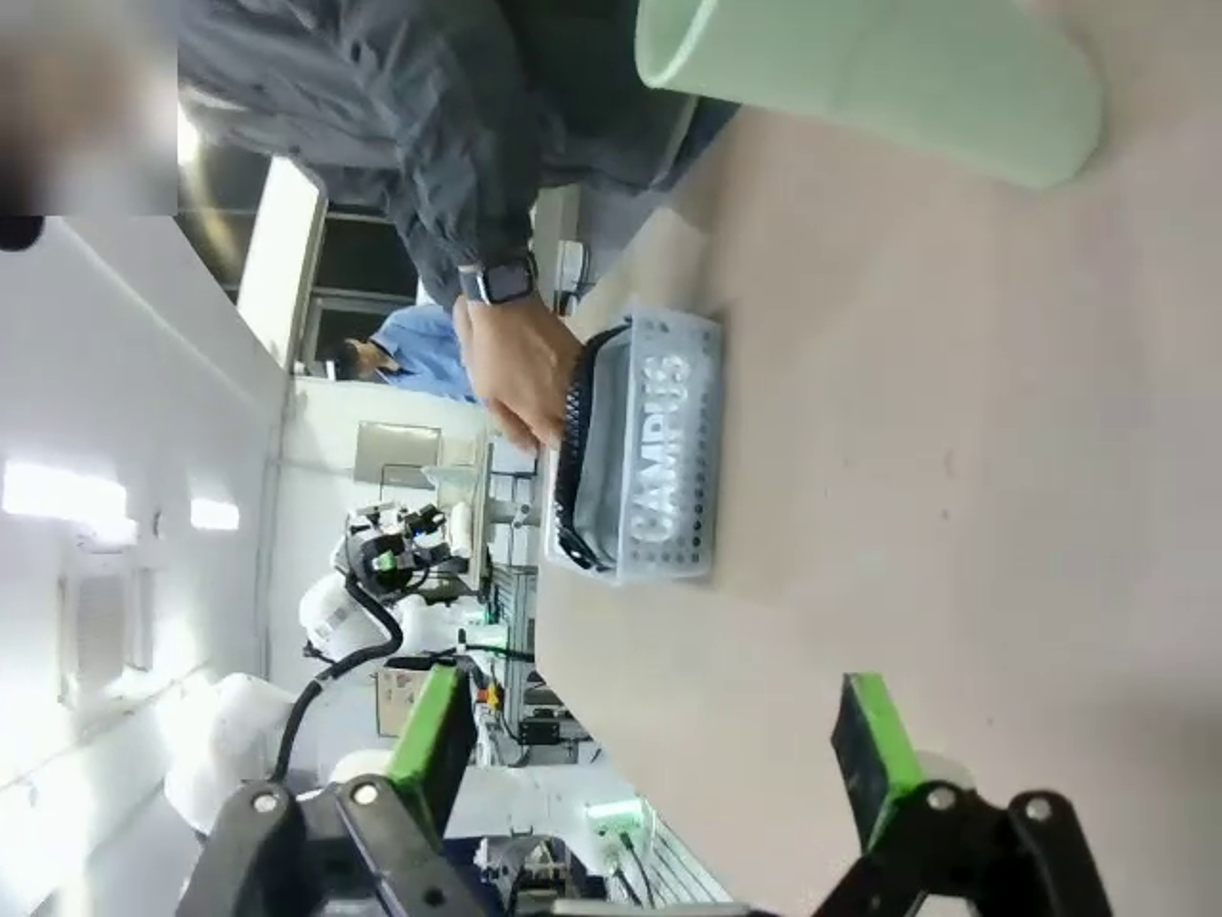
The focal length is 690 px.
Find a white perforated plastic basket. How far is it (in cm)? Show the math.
Location: (669, 501)
Edges: (650, 579), (690, 316)
Size in pixels = √((690 − 650)² + (579 − 316)²) = 266 px
Actual size ≈ 19.4 cm
Depth = focal length × actual size ÷ size in pixels = 690 × 19.4 ÷ 266 = 50.3 cm
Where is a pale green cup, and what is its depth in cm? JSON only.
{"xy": [974, 81], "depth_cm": 16.9}
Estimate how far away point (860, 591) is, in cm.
32.6
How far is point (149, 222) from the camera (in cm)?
261.6
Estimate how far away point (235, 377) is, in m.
4.137
